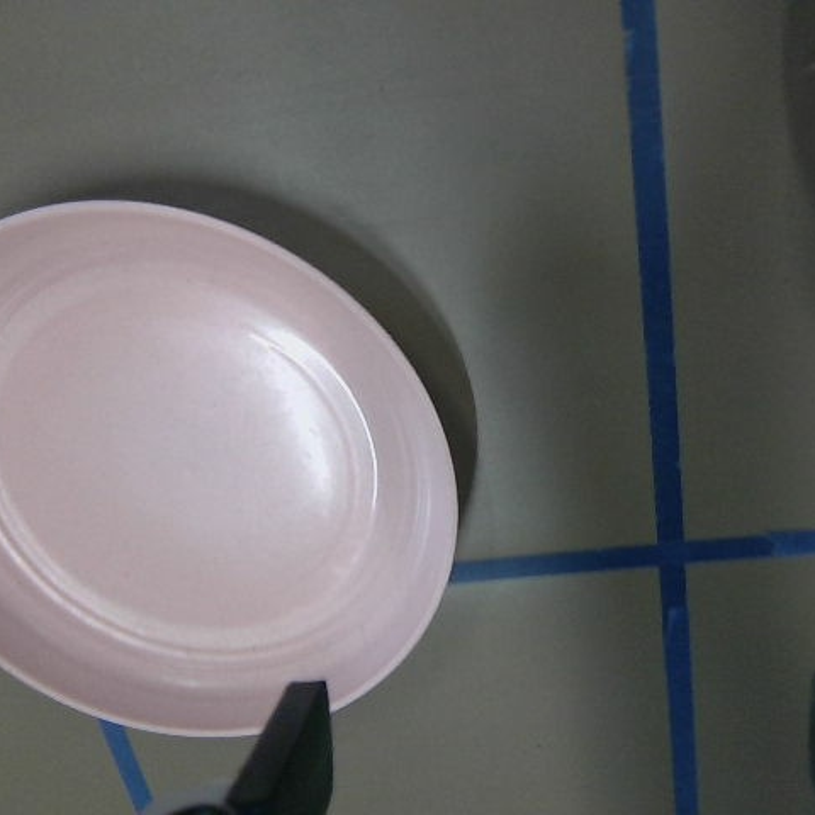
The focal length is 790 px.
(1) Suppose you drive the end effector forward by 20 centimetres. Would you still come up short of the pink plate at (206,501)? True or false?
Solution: false
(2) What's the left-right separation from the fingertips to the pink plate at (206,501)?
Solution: left by 4.9 inches
